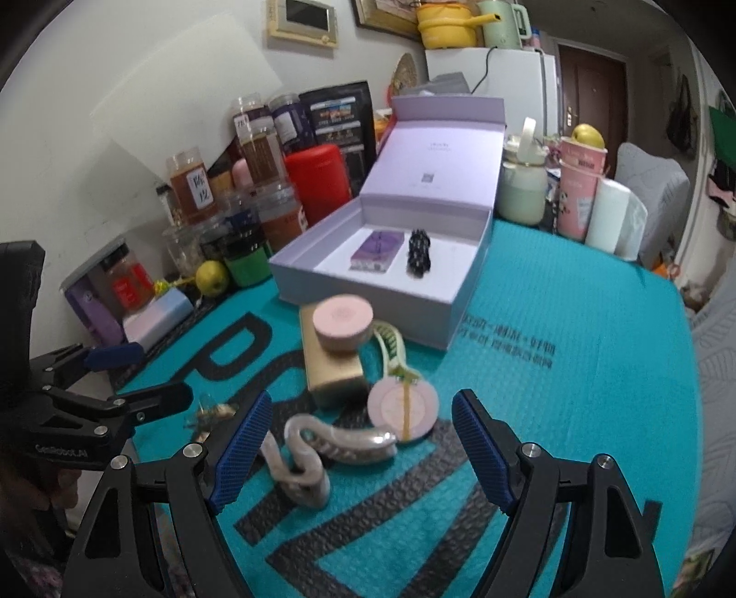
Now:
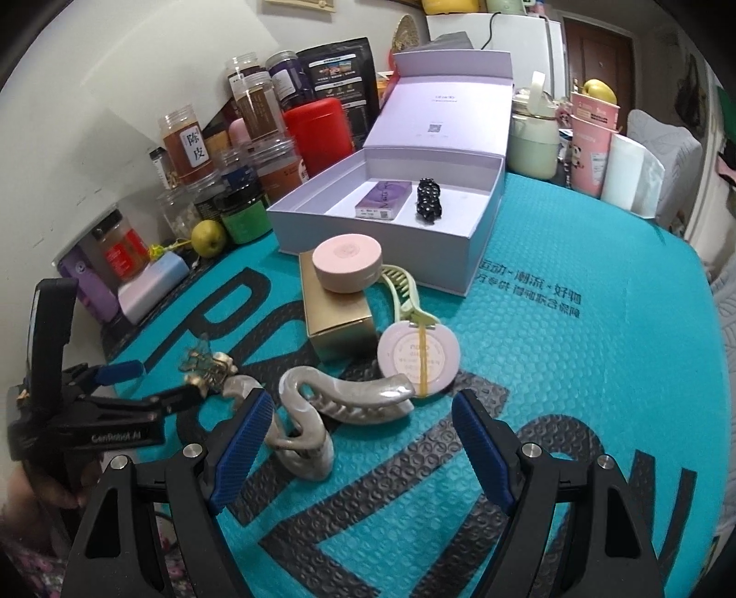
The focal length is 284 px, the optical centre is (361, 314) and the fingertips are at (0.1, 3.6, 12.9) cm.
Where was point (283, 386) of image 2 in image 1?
[288, 432]
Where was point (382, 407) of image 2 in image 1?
[371, 450]
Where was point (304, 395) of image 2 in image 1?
[305, 438]
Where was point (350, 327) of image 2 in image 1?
[344, 382]
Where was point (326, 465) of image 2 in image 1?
[323, 496]
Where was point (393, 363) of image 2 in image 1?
[380, 414]
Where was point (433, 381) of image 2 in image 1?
[414, 428]
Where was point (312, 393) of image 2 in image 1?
[311, 436]
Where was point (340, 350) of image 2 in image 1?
[335, 399]
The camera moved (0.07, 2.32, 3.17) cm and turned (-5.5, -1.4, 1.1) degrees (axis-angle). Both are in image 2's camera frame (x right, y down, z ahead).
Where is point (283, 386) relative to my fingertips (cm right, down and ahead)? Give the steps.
Match in image 1: (288, 432)
Lens distortion: too large to triangulate
Estimated depth ≈ 16.1 cm
Right of the camera ≈ -4.7 cm
Down from the camera ≈ 4.3 cm
Offset = (right, down, depth) - fingertips = (-4.7, 4.3, 16.1) - (0.1, 3.6, 12.9) = (-4.8, 0.7, 3.2) cm
Between the fingers? no
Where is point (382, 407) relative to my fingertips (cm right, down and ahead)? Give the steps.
Match in image 1: (371, 450)
Lens distortion: too large to triangulate
Estimated depth ≈ 15.9 cm
Right of the camera ≈ 1.2 cm
Down from the camera ≈ 5.4 cm
Offset = (right, down, depth) - fingertips = (1.2, 5.4, 15.9) - (0.1, 3.6, 12.9) = (1.1, 1.8, 3.0) cm
Between the fingers? no
